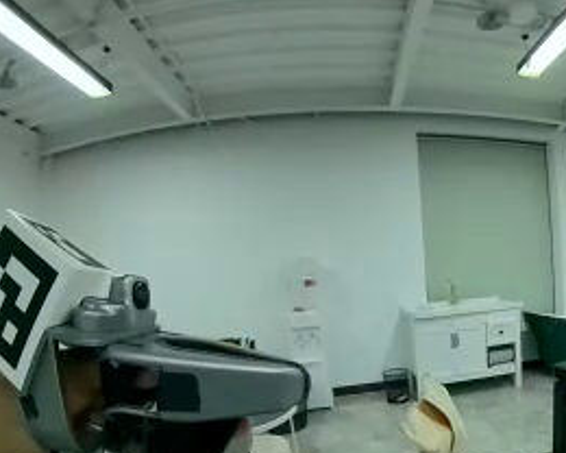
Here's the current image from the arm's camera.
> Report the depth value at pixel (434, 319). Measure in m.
About 2.61 metres
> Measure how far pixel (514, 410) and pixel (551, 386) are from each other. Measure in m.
About 0.64 metres
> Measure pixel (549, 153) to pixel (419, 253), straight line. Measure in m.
About 2.12 metres
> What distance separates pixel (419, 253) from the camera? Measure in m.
About 3.18 metres
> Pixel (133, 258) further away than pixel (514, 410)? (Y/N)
Y
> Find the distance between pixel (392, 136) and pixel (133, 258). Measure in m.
About 3.07 metres
